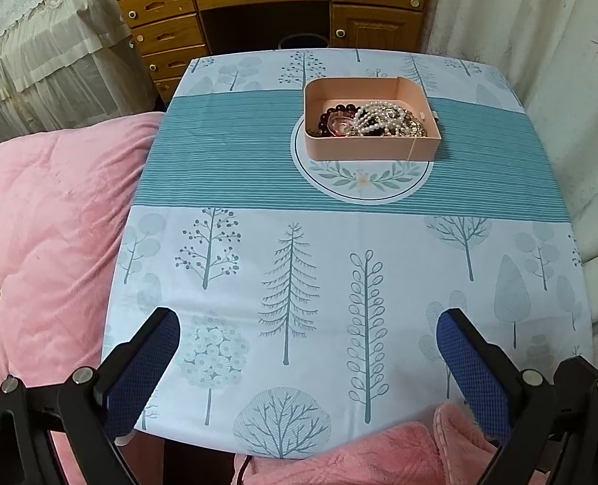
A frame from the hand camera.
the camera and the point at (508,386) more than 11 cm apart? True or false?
False.
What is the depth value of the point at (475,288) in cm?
31.4
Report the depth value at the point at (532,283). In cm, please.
30.6
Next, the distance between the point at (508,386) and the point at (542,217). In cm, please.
41.1
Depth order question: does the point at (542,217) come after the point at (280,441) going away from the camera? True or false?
True.
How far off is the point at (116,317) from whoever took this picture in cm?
33.3
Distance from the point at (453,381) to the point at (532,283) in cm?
16.6
